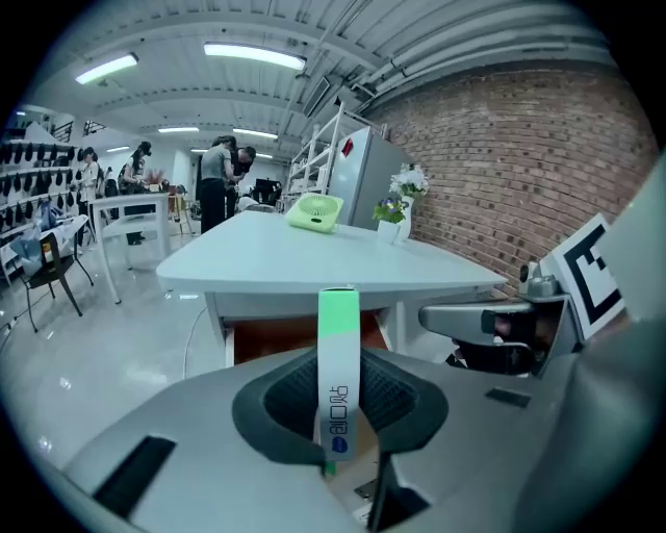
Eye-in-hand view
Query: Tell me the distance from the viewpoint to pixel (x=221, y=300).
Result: About 16.4 centimetres.
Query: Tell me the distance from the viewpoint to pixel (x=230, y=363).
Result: About 18.3 centimetres.
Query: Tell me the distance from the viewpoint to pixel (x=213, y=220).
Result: About 145.1 centimetres.
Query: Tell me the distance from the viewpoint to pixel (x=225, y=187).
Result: About 139.7 centimetres.
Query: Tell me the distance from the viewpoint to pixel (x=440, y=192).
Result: About 107.2 centimetres.
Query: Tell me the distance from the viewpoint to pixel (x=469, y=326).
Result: About 9.9 centimetres.
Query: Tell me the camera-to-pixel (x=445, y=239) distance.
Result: About 106.5 centimetres.
